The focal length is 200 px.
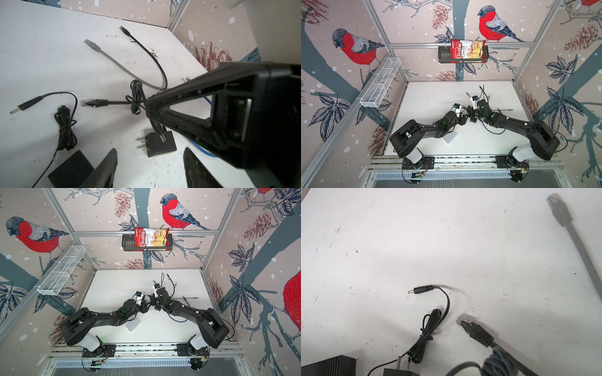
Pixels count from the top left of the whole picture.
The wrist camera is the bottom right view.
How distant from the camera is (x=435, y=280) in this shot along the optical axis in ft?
0.886

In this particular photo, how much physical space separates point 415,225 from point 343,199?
25.0cm

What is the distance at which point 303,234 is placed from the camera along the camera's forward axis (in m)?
0.437

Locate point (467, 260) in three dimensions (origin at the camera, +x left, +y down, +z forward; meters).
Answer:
(-0.019, -0.025, 0.273)

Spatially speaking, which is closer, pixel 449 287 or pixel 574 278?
pixel 574 278

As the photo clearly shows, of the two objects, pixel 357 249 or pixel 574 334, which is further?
pixel 357 249

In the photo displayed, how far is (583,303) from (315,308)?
37.3 cm

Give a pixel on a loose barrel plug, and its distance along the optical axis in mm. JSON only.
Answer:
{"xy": [420, 290], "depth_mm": 263}

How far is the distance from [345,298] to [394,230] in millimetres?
138

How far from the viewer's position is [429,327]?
0.223 m

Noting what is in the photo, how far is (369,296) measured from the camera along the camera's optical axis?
0.288m

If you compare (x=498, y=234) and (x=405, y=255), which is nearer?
(x=498, y=234)

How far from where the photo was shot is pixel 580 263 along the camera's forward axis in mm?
235

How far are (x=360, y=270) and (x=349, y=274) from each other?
2.4 cm

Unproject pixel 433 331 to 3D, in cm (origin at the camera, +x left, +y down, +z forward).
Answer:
(2.2, 5.6, 23.4)

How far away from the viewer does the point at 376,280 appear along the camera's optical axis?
300 mm

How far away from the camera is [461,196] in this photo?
33.7cm

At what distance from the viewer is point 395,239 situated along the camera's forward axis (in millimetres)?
334
